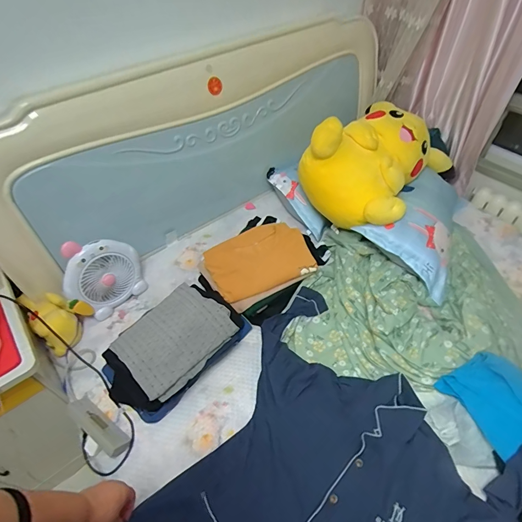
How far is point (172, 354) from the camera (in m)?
1.047
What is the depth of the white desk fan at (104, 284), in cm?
122.3
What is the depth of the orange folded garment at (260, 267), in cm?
131.4
